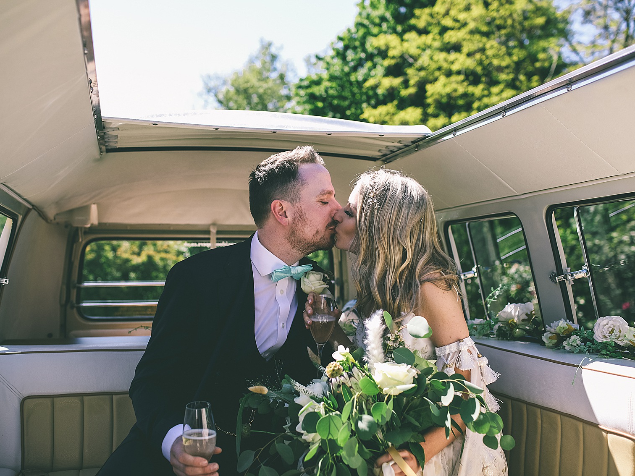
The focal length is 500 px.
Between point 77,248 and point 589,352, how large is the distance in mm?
4879

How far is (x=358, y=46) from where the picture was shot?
1288cm

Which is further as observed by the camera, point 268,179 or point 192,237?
point 192,237

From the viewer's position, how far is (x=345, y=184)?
4.38 m

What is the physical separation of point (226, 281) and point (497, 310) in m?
2.35

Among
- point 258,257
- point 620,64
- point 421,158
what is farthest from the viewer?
point 421,158

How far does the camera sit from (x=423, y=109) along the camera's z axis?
1137cm

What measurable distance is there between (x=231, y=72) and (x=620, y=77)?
80.6 ft

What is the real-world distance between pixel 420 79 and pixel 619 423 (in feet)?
33.1

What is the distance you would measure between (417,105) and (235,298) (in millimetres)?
9952

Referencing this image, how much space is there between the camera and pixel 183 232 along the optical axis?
571 centimetres

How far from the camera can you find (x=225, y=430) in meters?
2.46

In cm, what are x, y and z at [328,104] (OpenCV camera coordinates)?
(27, -343, 1293)

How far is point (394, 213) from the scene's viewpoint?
8.47ft

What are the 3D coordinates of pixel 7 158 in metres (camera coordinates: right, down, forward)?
(-1.60, -0.41, 2.59)

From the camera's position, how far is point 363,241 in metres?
2.64

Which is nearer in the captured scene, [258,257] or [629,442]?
[629,442]

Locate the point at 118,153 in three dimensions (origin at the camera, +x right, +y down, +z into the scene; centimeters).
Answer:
(-136, -58, 343)

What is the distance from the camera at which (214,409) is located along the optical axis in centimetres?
247

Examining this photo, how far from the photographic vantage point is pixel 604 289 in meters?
3.45

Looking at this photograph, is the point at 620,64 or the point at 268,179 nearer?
the point at 620,64

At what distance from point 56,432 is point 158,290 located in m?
3.05

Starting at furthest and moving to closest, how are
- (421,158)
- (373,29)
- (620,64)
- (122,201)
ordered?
(373,29), (122,201), (421,158), (620,64)
